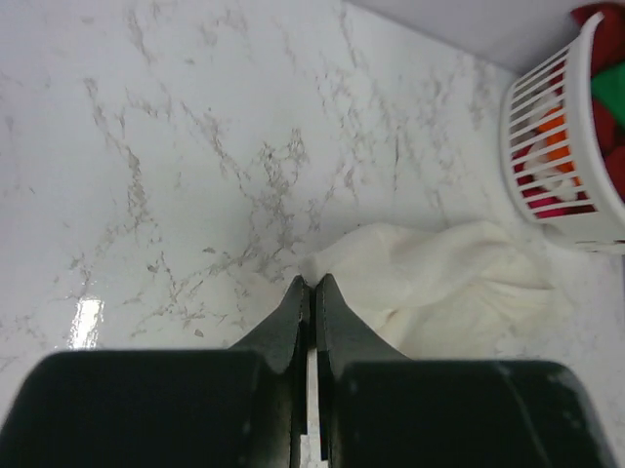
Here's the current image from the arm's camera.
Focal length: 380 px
The depth of the spot at pixel column 396, row 121 exceeds that of the spot at pixel column 104, row 412 by 0.528 metres.
The depth of the spot at pixel column 375, row 88 exceeds that of the spot at pixel column 138, row 326 by 0.162 metres.
The depth of the spot at pixel column 131, row 97 exceeds that of the spot at pixel column 9, row 345 by 0.073 metres.
The range from the camera to the spot at pixel column 137, row 226 is 0.405 metres.
The actual distance between the spot at pixel column 131, row 97 and the spot at pixel column 104, row 412 is close to 0.466 metres.
The direct distance between the spot at pixel column 396, row 121 and the spot at pixel column 138, row 326 works out to 0.432 metres.
